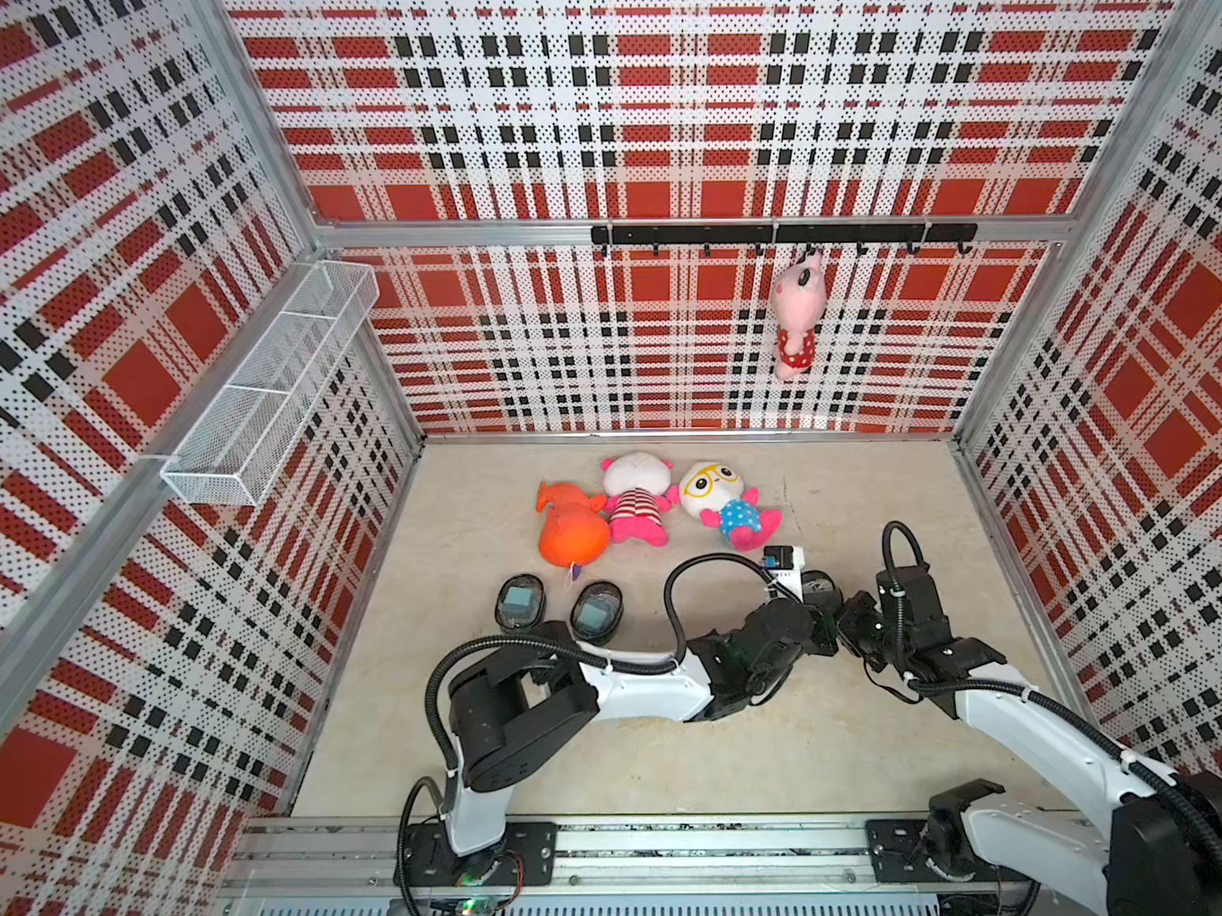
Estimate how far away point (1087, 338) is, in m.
0.921
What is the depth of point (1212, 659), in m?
0.715
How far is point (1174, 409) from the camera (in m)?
0.765
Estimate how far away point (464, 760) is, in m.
0.482
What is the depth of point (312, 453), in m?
0.932
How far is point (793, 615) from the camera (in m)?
0.643
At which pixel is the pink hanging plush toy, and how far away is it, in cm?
(797, 296), 91.9 cm
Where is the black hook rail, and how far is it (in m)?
(654, 235), 0.901 m
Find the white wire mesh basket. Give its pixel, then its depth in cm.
(301, 343), 83.8 cm
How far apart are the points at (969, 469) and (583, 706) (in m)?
1.062
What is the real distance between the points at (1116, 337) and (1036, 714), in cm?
63.9
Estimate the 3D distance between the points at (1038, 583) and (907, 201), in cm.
70.6
